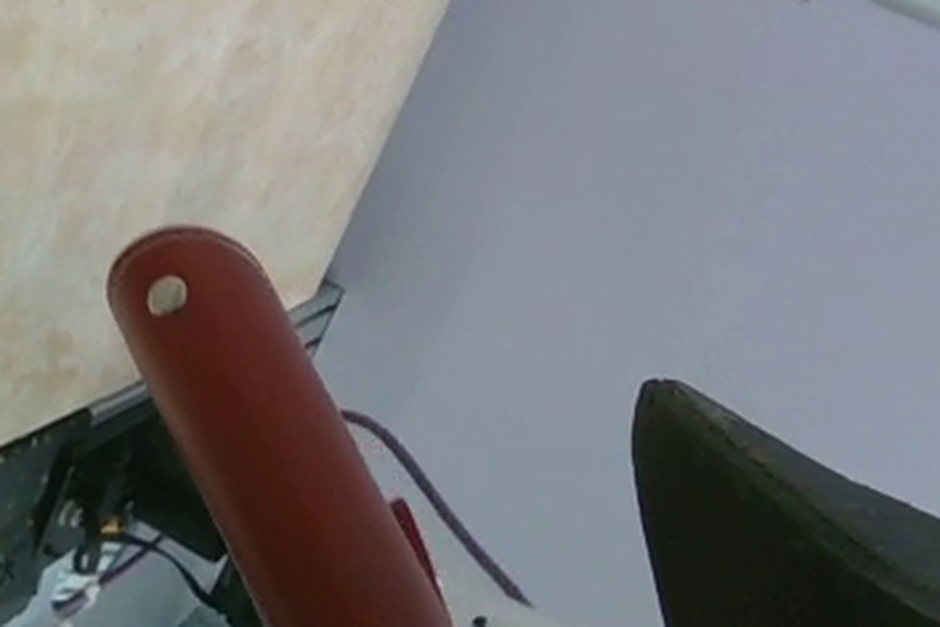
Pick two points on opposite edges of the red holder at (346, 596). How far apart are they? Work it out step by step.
Real size ≈ 2.1 cm
Opposite edges: (256, 602), (404, 531)
Size in the image = sqrt((404 - 256)^2 + (602 - 531)^2) = 164 px
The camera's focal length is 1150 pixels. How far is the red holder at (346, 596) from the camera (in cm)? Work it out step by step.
Depth = focal length * real size / size in the image = 1150 * 2.1 / 164 = 14.7 cm
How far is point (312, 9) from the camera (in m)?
0.539
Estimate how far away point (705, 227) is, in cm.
79.3
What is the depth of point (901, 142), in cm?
74.3
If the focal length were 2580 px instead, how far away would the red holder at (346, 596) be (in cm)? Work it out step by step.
Depth = focal length * real size / size in the image = 2580 * 2.1 / 164 = 33.0 cm
